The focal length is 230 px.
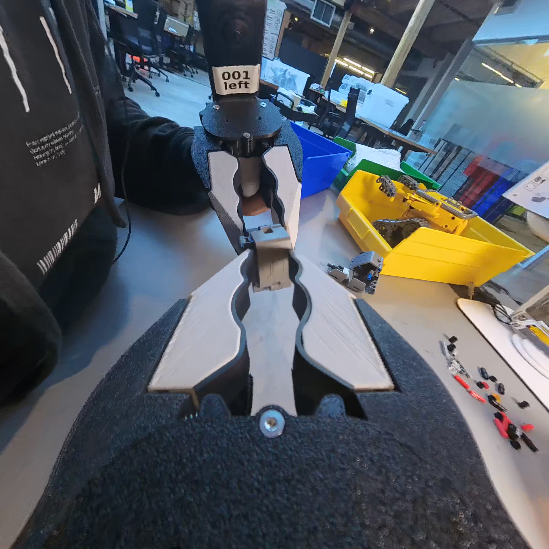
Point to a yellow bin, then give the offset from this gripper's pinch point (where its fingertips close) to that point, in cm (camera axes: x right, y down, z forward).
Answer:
(439, 258), offset (27.3, -1.2, 22.7)

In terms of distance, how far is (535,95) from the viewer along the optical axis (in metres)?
3.455

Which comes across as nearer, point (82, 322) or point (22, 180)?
point (22, 180)

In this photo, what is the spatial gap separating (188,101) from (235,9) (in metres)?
4.831

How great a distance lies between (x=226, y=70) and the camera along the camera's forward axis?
187 millimetres

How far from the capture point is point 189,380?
6.4 cm

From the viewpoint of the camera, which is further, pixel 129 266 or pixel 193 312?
pixel 129 266

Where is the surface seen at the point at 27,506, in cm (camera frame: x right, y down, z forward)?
(-12.5, 11.7, 11.6)

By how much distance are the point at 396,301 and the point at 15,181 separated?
1.343 feet

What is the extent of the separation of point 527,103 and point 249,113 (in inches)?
224.05

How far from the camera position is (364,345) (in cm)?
7.5

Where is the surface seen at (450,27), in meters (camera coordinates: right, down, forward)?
(3.653, -5.137, 4.781)

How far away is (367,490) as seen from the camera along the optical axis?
1.66 inches

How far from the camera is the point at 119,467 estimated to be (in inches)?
1.76

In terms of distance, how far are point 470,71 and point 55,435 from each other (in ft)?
23.153

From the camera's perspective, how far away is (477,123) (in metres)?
4.142

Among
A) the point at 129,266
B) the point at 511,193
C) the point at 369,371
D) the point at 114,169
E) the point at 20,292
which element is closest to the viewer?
the point at 369,371

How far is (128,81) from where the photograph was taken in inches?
134.91
